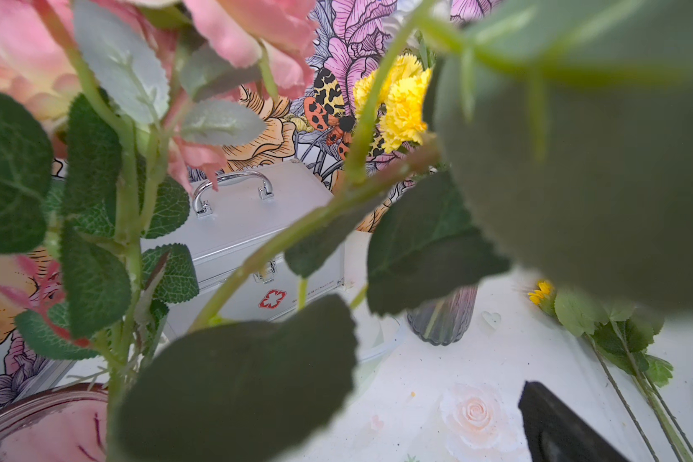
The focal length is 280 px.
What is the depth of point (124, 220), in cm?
10.9
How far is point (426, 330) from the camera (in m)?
0.430
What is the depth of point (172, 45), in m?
0.087
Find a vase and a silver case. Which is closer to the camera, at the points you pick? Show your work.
Vase: pixel (439, 321), depth ≈ 40.9 cm
Silver case: pixel (225, 236), depth ≈ 34.1 cm
Comparison: 34.1 < 40.9
Closer to the camera: silver case
